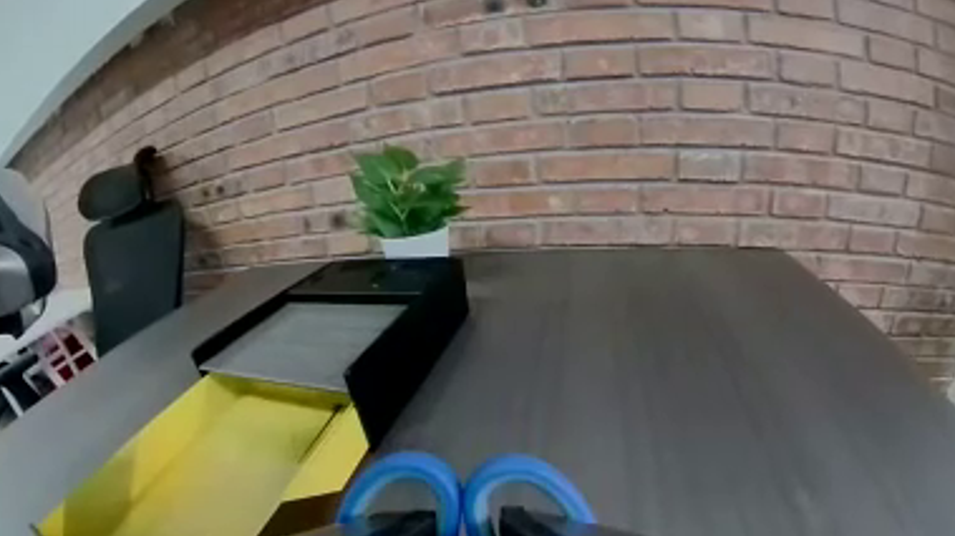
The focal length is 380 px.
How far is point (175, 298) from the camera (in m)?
0.811
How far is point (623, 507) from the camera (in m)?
0.226
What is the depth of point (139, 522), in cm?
23.7
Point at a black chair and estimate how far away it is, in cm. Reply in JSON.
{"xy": [134, 270], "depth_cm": 84.2}
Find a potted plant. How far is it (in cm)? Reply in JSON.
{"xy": [409, 202], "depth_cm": 50.1}
